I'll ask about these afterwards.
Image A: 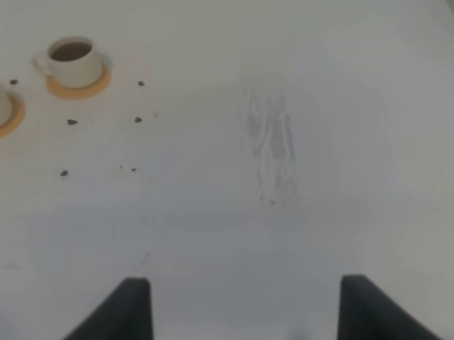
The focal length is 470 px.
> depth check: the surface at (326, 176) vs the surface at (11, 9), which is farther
surface at (11, 9)
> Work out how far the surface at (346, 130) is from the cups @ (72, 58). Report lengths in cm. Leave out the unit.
31.8
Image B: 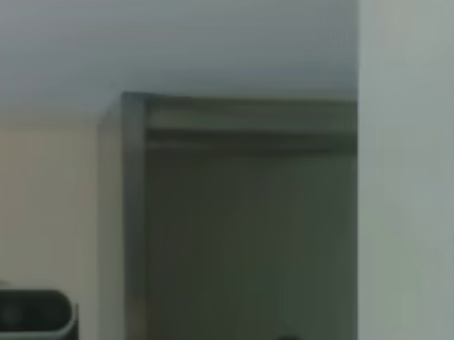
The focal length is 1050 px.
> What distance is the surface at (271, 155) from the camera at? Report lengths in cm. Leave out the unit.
116.0
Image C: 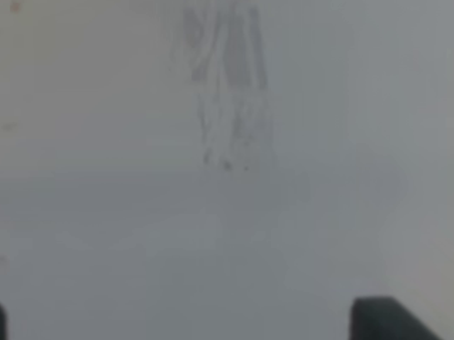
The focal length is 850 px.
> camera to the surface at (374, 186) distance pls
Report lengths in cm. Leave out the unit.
44.0
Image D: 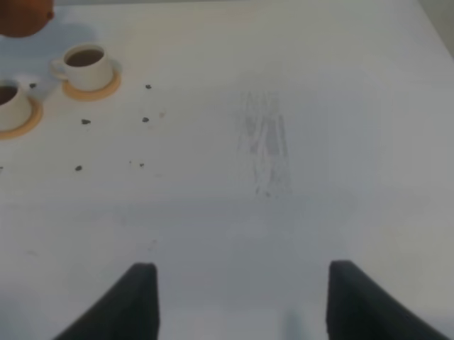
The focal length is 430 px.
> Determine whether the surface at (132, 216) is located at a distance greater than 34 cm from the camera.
Yes.
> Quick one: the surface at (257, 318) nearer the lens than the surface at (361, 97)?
Yes.
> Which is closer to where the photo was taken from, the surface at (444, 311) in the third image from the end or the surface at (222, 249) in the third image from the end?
surface at (444, 311) in the third image from the end
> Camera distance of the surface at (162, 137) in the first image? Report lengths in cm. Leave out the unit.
50.2
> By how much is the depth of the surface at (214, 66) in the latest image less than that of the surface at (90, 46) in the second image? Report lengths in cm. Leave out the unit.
31.9
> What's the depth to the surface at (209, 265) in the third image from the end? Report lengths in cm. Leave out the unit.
113.7
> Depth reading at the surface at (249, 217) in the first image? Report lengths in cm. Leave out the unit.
43.0
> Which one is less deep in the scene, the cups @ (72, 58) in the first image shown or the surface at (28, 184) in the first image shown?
surface at (28, 184) in the first image shown
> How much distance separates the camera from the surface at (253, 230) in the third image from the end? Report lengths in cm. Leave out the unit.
115.0
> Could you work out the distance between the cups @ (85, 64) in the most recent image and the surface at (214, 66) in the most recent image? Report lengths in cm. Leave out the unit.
16.7
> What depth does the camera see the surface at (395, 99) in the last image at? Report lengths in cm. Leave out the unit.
52.7
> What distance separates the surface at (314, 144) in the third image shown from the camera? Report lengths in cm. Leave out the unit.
45.5
